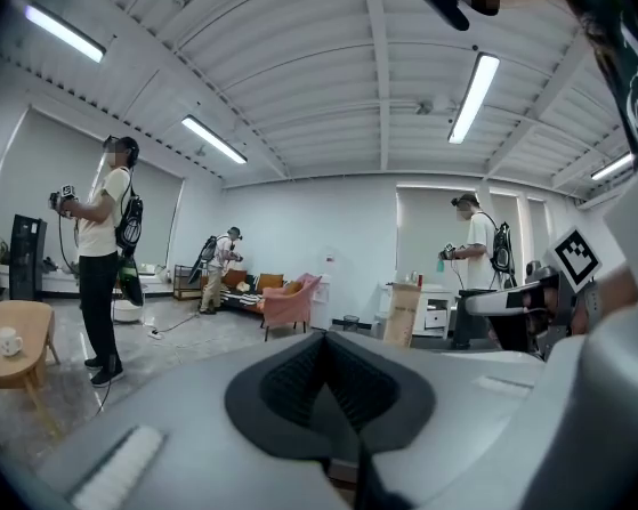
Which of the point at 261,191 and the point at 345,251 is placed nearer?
the point at 345,251

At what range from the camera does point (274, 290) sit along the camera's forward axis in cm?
249.5

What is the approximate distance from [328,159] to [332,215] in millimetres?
1106

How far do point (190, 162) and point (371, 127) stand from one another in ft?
12.811

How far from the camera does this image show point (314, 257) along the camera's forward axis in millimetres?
3290

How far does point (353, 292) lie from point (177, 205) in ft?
13.741

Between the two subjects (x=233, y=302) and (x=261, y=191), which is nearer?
(x=233, y=302)

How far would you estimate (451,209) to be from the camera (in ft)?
8.838

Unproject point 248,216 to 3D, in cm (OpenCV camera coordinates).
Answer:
(-168.2, -91.4, 387.5)

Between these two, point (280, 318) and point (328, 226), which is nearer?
point (280, 318)

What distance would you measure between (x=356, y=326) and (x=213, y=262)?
2.534 m

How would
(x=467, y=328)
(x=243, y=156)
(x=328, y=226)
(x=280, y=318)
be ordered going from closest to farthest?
(x=467, y=328) < (x=280, y=318) < (x=243, y=156) < (x=328, y=226)

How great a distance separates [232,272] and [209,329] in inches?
68.24

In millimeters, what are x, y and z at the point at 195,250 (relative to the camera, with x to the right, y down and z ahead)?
(-2988, -94, 3693)

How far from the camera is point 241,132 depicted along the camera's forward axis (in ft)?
7.009

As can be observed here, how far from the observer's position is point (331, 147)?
2.703 m

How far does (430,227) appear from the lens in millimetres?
2786

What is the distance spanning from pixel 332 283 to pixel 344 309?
0.519m

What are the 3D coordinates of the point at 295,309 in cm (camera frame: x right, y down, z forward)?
(-29.7, 67.7, 206.6)

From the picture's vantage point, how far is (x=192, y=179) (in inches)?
131.09

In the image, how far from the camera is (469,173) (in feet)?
7.717

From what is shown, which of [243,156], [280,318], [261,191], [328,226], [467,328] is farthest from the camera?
[261,191]

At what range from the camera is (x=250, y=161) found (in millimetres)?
3281
